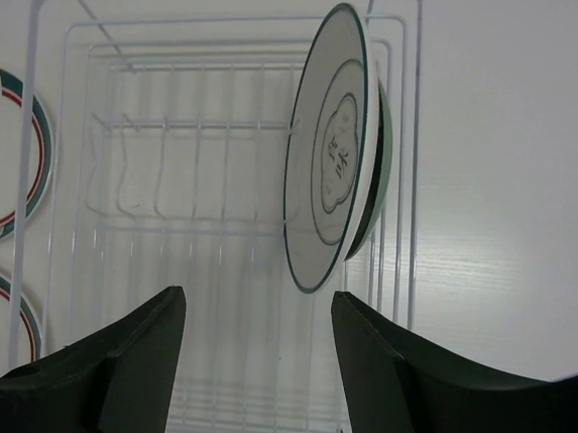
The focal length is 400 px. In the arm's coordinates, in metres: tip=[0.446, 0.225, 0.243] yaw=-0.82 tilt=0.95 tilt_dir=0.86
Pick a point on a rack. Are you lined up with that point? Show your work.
Rack: at (176, 125)
Spot straight below the gripper: (295, 286)
Gap right in the picture ≈ -0.124 m
Gap up in the picture ≈ 0.170 m
Picture right, in the arm's axes = (cos(yaw), sin(yaw)) = (cos(-0.82), sin(-0.82)) = (0.682, -0.731)
Picture up, in the arm's axes = (-sin(yaw), cos(yaw)) = (0.731, 0.682)
Move = gap right * picture right + gap up * picture up = -0.124 * (0.682, -0.731) + 0.170 * (0.731, 0.682) = (0.040, 0.207) m
Goal = tip + move = (0.446, 0.225) + (0.040, 0.207) = (0.486, 0.432) m
Length of the move = sqrt(0.040^2 + 0.207^2) = 0.211 m
Lined up (within 0.02 m)? 0.211 >= 0.02, so no
